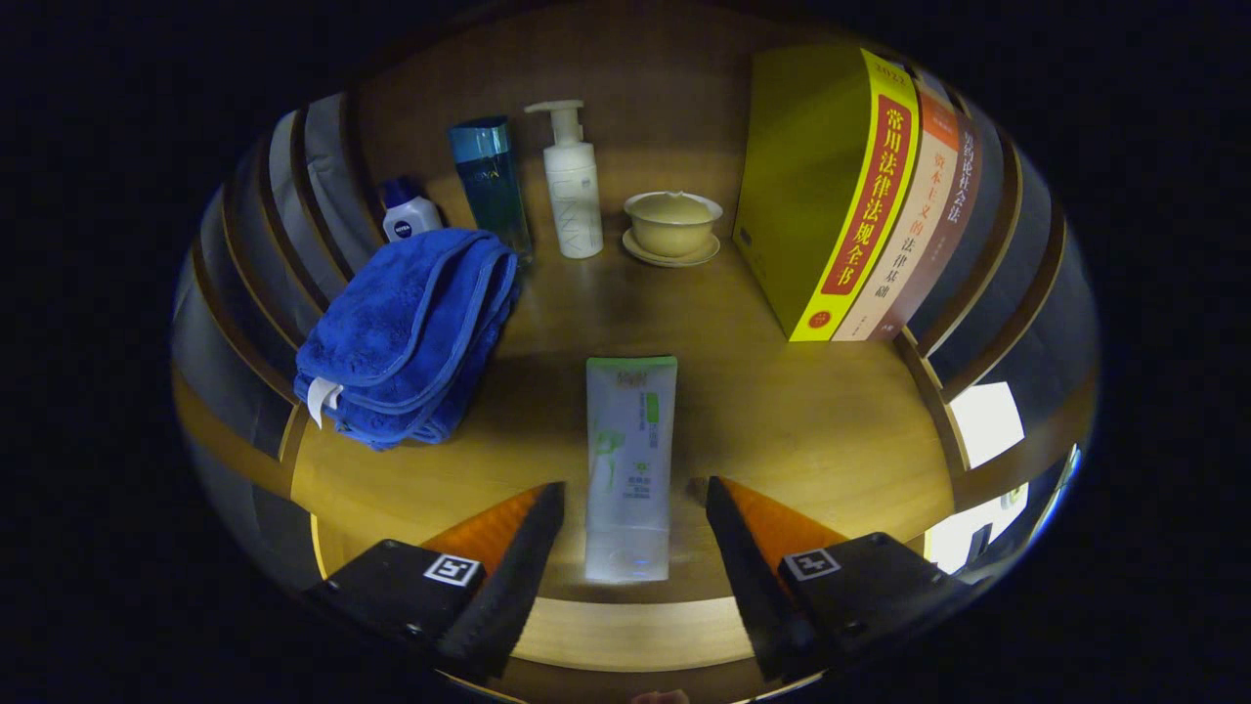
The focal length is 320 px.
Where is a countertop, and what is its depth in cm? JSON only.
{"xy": [802, 410], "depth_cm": 18.5}
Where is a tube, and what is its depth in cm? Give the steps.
Pixel: (631, 460)
Endpoints: (588, 469), (670, 470)
Size in pixels = √((670 - 588)² + (470 - 469)²) = 82 px
True size ≈ 4.1 cm
Distance = focal length · true size / size in pixels = 320 · 4.1 / 82 = 16.0 cm
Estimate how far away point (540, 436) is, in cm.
17.8
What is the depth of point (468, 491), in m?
0.154
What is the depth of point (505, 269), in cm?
20.2
